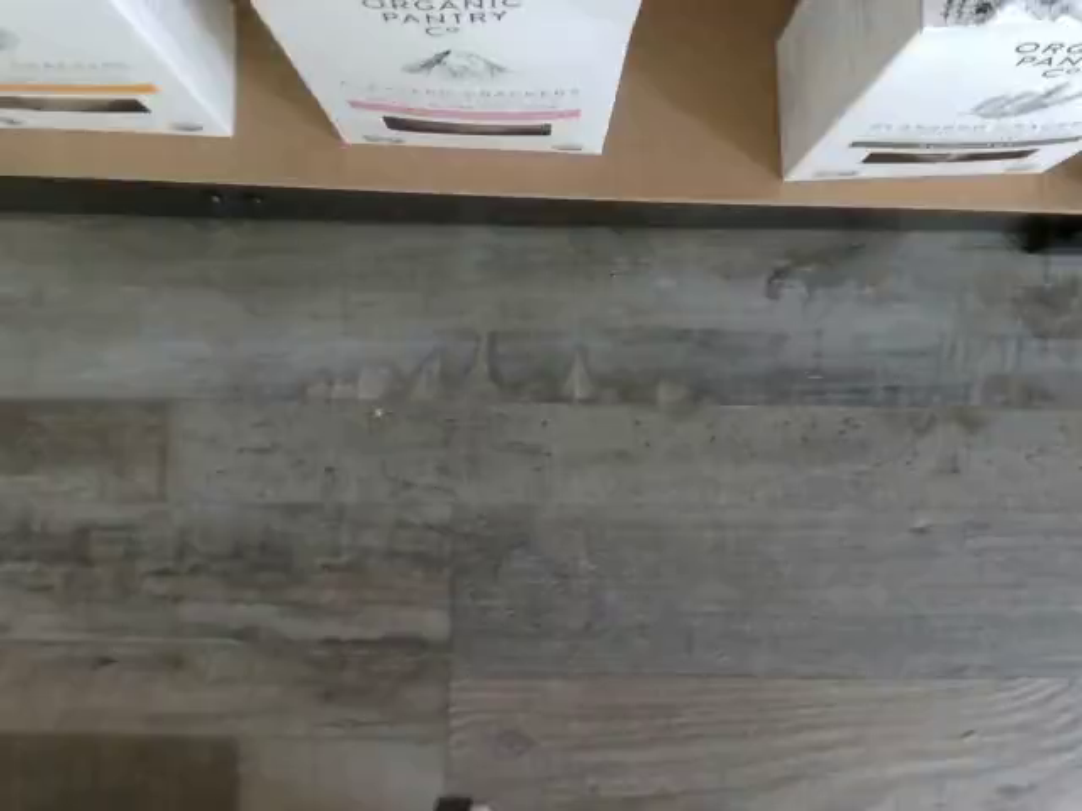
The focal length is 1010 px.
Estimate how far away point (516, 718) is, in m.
0.53
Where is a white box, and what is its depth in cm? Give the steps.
Position in the image: (467, 75)
Edge pixels: (303, 76), (619, 76)
Size in the image = 619 - 303 = 316 px
True size: about 11.7 cm
Distance from the camera = focal length * true size / size in the image = 1010 * 11.7 / 316 = 37.4 cm
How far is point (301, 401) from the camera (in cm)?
53.8
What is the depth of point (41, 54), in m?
0.38
